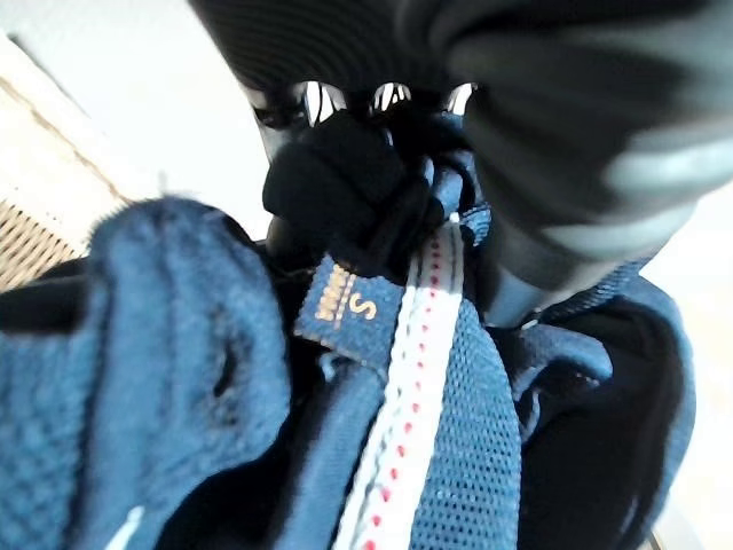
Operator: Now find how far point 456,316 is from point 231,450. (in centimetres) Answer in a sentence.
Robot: Point 456,316 lies at a distance from point 231,450 of about 5.2 centimetres.
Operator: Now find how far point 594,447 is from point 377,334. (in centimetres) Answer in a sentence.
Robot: Point 594,447 lies at a distance from point 377,334 of about 7.6 centimetres.
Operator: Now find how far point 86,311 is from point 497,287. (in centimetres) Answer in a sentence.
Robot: Point 86,311 lies at a distance from point 497,287 of about 7.8 centimetres.
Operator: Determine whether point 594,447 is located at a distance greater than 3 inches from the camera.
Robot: yes
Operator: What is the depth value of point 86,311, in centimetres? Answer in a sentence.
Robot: In this image, the depth of point 86,311 is roughly 6.1 centimetres.
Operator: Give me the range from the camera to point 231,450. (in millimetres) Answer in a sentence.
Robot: Relative to the camera, point 231,450 sits at a depth of 66 millimetres.
